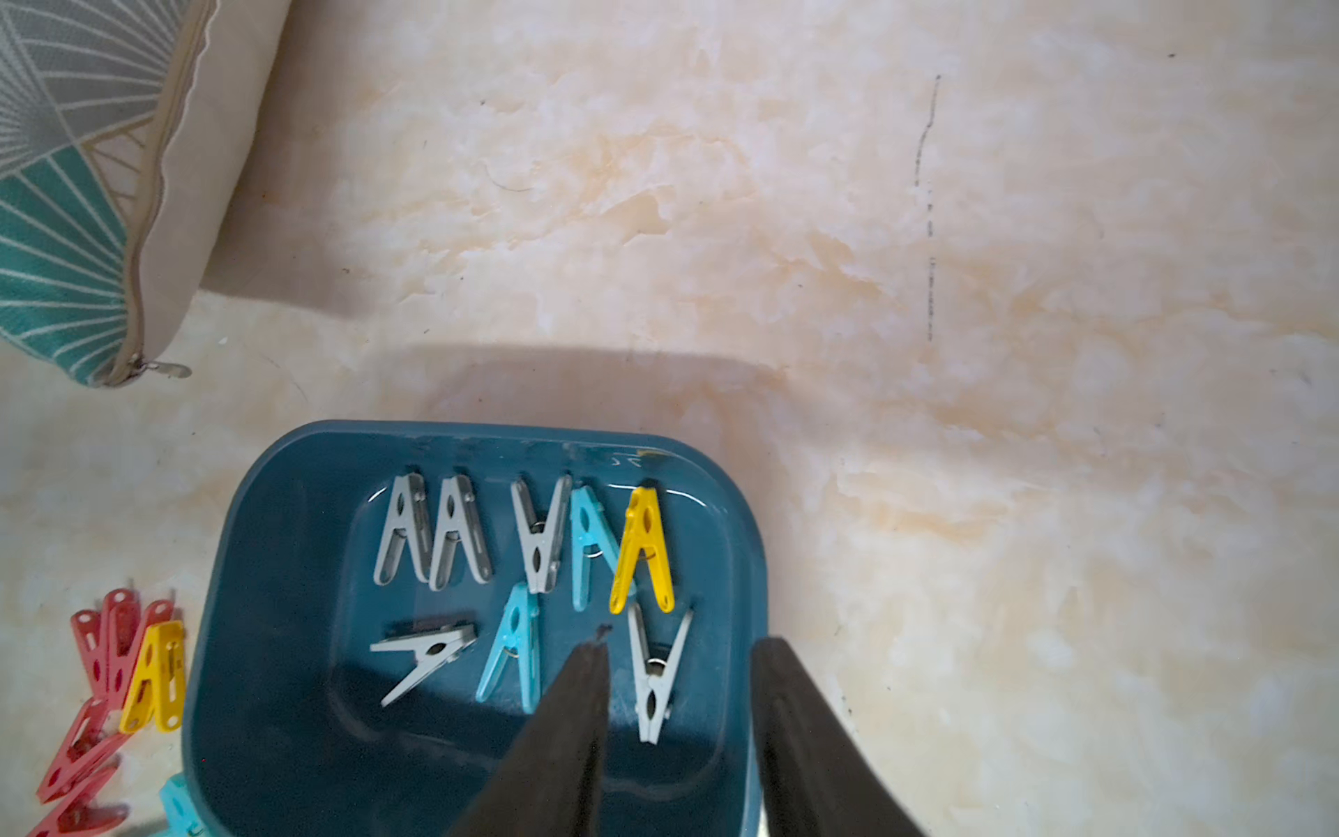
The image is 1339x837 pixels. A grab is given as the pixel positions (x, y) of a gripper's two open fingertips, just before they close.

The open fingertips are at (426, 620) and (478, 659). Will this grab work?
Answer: No

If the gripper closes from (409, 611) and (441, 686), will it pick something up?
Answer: Yes

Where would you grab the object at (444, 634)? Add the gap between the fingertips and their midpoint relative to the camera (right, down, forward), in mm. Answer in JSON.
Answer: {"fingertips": [[416, 605], [439, 702]], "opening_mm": 48, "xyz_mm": [-128, 118, 247]}

